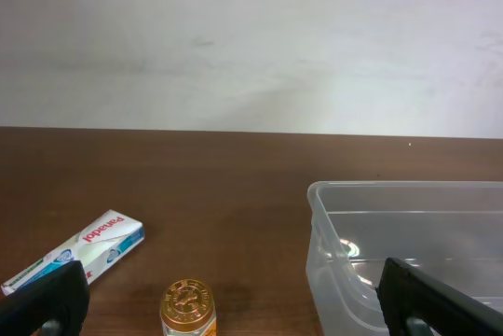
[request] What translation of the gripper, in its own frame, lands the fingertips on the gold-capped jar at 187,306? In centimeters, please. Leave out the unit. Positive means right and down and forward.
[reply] (-3.6, 11.5, 8.3)
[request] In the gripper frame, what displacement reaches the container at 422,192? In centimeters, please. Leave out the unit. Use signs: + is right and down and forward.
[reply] (18.1, 7.7, 18.2)
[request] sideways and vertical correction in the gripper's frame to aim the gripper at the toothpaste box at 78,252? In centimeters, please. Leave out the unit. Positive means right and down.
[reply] (-15.2, 12.7)
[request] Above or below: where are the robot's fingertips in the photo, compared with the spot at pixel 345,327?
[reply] Above.
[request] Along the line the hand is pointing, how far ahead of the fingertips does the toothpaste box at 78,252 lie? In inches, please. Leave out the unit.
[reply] 6.0
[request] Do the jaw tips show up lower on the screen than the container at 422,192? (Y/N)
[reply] Y.
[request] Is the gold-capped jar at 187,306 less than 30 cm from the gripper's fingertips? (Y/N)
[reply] Y.
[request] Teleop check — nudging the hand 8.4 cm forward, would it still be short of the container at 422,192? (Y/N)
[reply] Y.
